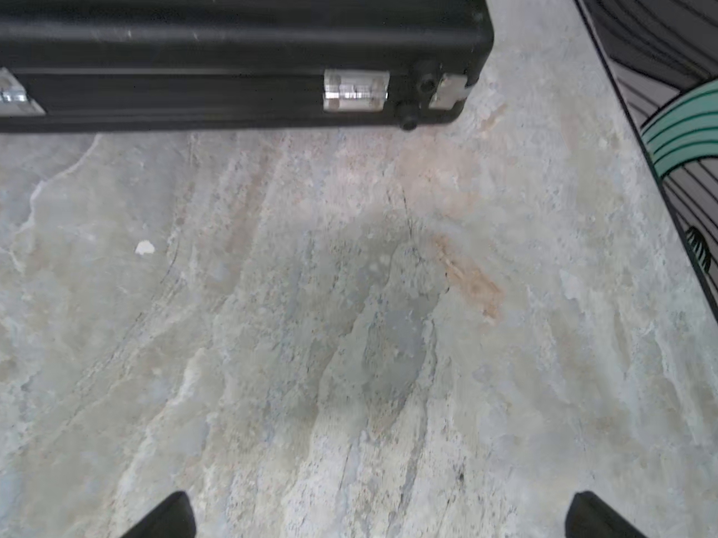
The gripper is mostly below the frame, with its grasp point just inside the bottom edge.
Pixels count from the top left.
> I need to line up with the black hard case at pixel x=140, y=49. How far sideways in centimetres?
left by 10.1
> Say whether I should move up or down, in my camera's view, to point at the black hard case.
up
